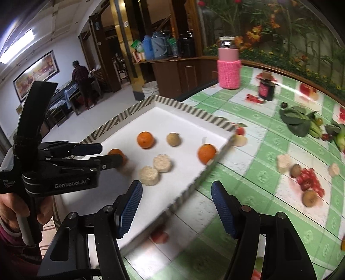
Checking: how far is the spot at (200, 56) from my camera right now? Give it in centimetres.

114.4 centimetres

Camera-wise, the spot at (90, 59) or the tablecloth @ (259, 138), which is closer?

The tablecloth @ (259, 138)

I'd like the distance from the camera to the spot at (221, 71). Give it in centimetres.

37.1 centimetres

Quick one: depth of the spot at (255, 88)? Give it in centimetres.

39.6 centimetres

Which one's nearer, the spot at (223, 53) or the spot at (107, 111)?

The spot at (223, 53)

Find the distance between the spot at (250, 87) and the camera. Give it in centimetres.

40.3 centimetres

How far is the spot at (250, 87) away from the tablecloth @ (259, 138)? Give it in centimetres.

29.0 centimetres

